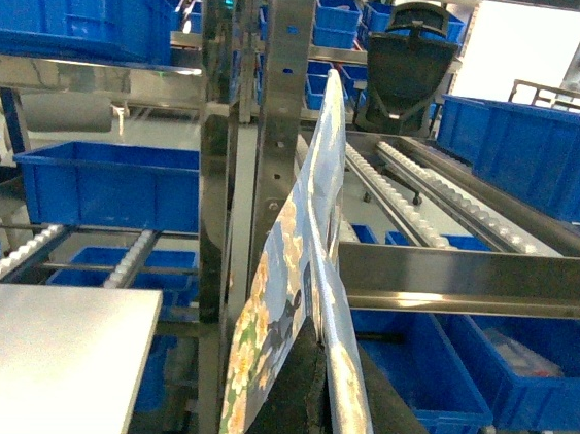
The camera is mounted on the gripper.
what's the real distance the conveyor at pixel column 442, row 199 to the spot at column 452, row 216
8.3 cm
Give me the direct distance from the spot at column 127, row 14 to the spot at column 242, row 353.
51.2 cm
Give me the range from the camera to the spot at column 506, row 110.
86.4 cm
What is the direct line distance between the spot at column 305, row 410 and the spot at column 507, row 152?
92.1 cm
Give the depth of the spot at column 455, row 339 relative to the camera.
114.1 cm
the depth at the conveyor at pixel column 442, row 199?
92.4 cm
Depth to the spot at column 507, row 152, please.
85.7 cm
